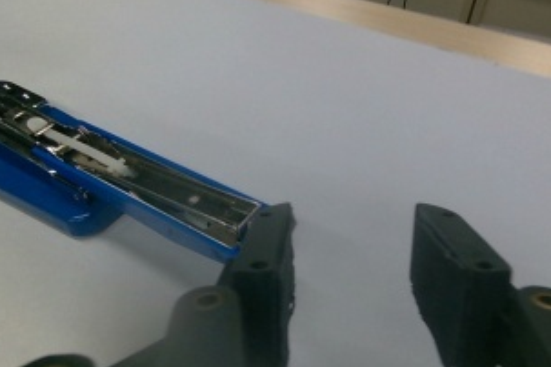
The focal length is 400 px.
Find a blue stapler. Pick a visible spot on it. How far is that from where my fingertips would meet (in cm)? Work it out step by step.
Where the fingertips would meet: pixel (348, 233), depth ≈ 11.2 cm
Blue stapler: pixel (80, 178), depth ≈ 16.1 cm
Ahead = object depth − fingertip depth = 16.1 − 11.2 = 4.9 cm
Right of the fingertips ≈ -10.6 cm
Down from the fingertips ≈ -1.9 cm
Total distance = √(ahead² + right² + down²) = √(4.9² + (-10.6)² + (-1.9)²) = 11.8 cm
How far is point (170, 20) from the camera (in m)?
0.316
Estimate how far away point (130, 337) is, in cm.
14.7
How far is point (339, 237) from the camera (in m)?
0.180
